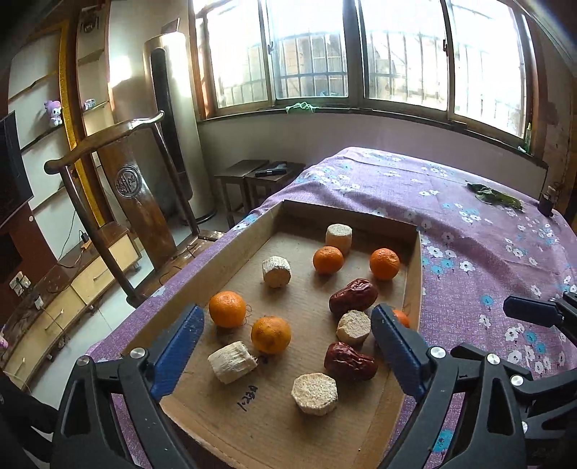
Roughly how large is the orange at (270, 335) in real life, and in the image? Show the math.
Physical span ≈ 3.3 cm
Endpoints: (250, 335), (291, 335)
Span in pixels = 291 − 250 = 41 px
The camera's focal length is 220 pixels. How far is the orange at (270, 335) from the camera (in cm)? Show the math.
Distance from the camera = focal length × physical span ÷ span in pixels = 220 × 3.3 ÷ 41 = 17.7 cm
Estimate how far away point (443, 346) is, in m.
0.162
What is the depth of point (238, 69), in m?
1.460
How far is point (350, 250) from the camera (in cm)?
28.5
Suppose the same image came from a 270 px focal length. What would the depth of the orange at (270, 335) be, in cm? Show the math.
Distance from the camera = focal length × physical span ÷ span in pixels = 270 × 3.3 ÷ 41 = 21.7 cm
